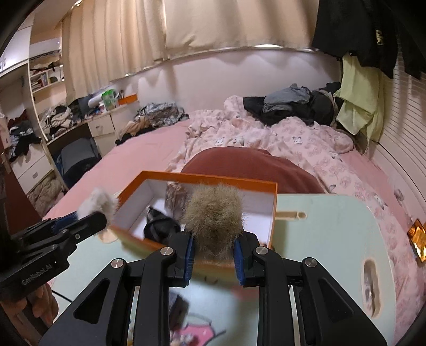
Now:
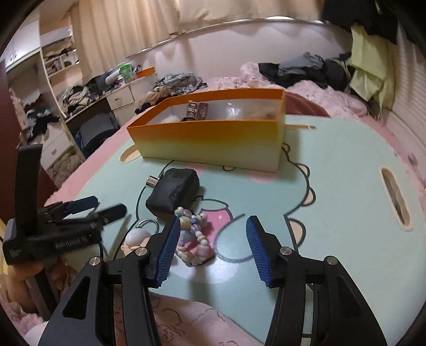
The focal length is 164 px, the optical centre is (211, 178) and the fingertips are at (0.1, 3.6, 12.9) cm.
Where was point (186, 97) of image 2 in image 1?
[165, 174]
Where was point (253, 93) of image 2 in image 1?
[241, 182]
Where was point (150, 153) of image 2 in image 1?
[129, 244]
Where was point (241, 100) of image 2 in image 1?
[226, 187]
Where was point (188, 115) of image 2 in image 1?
[166, 206]
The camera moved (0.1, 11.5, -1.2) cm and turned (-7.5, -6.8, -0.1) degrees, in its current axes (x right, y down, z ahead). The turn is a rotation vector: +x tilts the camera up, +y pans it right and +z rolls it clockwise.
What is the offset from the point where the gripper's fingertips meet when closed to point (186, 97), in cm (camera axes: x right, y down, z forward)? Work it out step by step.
In image 1: (165, 174)
Lens distortion: too large to triangulate
Estimated depth ≈ 29.1 cm
Right of the camera ≈ -5.0 cm
Down from the camera ≈ -15.9 cm
From the fingertips = (right, down, depth) - fingertips = (-5.0, -15.9, 29.1) - (0.1, 3.6, 12.9) = (-5.1, -19.5, 16.2) cm
Between the fingers? no
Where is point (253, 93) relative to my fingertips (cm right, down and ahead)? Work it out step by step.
In image 1: (241, 182)
Lens distortion: too large to triangulate
Estimated depth ≈ 23.4 cm
Right of the camera ≈ 6.7 cm
Down from the camera ≈ -13.8 cm
From the fingertips = (right, down, depth) - fingertips = (6.7, -13.8, 23.4) - (0.1, 3.6, 12.9) = (6.6, -17.4, 10.5) cm
Between the fingers? no
